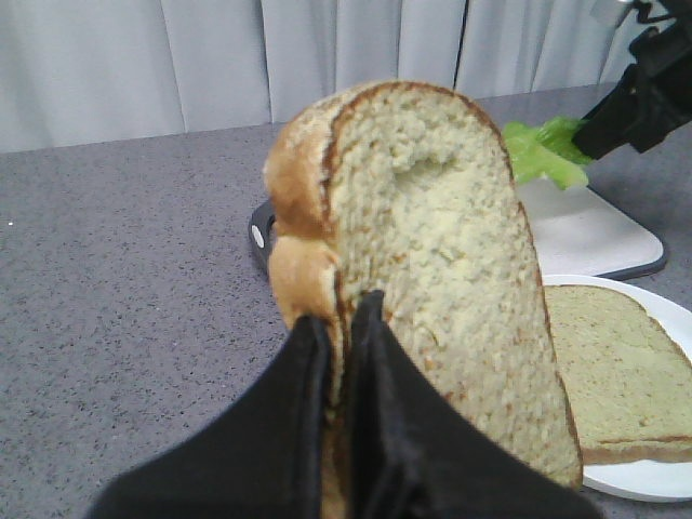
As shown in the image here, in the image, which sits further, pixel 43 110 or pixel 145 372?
pixel 43 110

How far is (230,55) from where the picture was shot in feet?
2.227

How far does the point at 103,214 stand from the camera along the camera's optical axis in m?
0.542

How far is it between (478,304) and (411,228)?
33 millimetres

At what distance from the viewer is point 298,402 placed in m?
0.082

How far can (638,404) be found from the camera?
1.049ft

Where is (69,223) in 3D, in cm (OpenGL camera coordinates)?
(-27.4, 1.2, -52.8)

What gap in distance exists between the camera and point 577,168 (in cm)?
47.8

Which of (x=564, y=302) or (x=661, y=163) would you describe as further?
(x=661, y=163)

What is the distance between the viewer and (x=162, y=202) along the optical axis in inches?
22.13

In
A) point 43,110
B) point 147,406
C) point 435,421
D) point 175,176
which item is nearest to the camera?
point 435,421

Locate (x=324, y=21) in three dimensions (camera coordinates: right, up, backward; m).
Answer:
(-0.029, 0.281, -0.698)

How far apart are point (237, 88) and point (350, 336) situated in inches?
25.39

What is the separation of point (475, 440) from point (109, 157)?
66.8 centimetres

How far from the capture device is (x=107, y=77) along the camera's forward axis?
0.655 meters

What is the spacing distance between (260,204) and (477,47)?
0.438 m

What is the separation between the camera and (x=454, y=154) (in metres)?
0.155

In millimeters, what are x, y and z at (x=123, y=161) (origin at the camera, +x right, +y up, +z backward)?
(-269, 89, -642)

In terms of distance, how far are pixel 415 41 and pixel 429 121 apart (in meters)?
0.648

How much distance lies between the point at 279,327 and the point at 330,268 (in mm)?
303

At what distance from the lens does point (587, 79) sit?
87.7 cm

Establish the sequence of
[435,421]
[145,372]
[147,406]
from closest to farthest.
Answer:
[435,421] < [147,406] < [145,372]

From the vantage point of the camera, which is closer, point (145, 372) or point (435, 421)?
point (435, 421)
